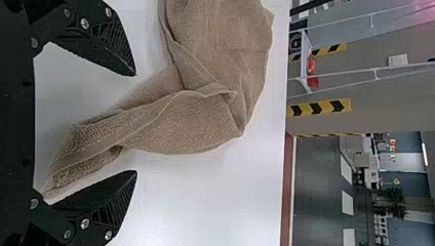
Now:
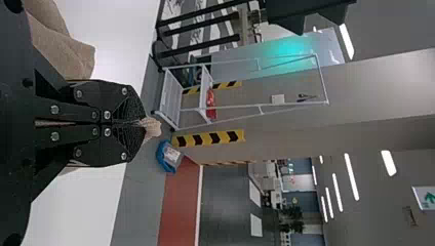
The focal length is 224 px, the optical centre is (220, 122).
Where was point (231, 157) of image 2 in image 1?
[331, 129]
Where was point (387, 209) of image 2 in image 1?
out of view
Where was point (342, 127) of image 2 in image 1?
out of view
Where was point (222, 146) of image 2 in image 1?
[322, 116]
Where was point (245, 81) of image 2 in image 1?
[351, 43]
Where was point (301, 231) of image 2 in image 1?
[402, 216]
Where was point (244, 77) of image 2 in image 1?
[351, 38]
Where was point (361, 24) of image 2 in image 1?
out of view
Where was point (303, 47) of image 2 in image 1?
out of view
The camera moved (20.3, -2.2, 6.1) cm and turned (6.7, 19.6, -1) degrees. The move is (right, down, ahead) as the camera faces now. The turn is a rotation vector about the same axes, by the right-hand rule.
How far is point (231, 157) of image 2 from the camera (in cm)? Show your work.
Match in image 1: (331, 129)
Lens distortion: small
With the camera's turn undone = (331, 129) rotated by (-6.7, -19.6, 1) degrees = (247, 155)
Parallax in x = 247 − 231 = 16 px
Pixels from centre = 247 − 220 = 27 px
Depth = (focal length × move right − pixels from centre × move ahead) / parallax = (224 × 20.3 − 27 × 6.1) / 16 = (4547.2 − 164.7) / 16 = 4382.5 / 16 = 273.9 cm
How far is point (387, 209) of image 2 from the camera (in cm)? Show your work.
Match in image 1: out of view, so can't triangulate
Estimated depth ≈ 375.9 cm
